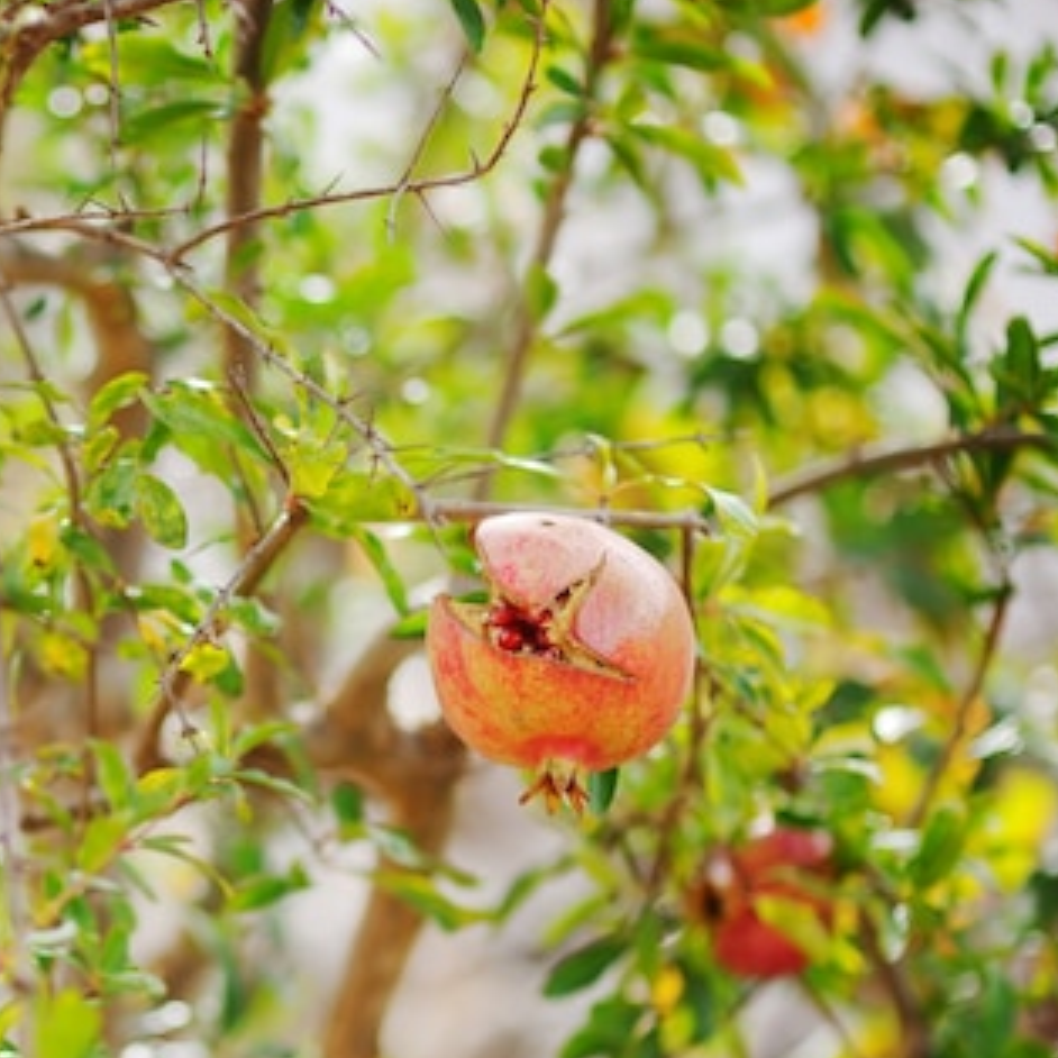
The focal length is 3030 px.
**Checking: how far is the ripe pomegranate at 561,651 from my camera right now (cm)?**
93.6 cm or so.

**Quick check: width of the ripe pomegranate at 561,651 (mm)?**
The ripe pomegranate at 561,651: about 83 mm.

